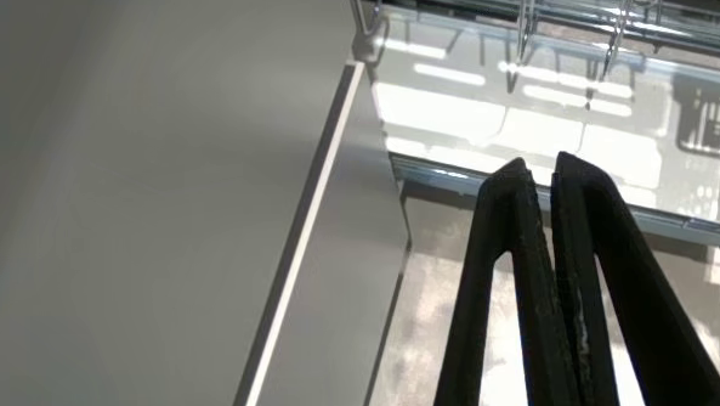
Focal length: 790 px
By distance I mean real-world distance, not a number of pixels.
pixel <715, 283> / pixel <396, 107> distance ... 0.385 metres
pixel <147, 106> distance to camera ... 0.258 metres
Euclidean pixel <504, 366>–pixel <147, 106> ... 0.679 metres
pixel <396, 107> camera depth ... 0.719 metres
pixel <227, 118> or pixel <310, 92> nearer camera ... pixel <227, 118>
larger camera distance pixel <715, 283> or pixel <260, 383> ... pixel <715, 283>
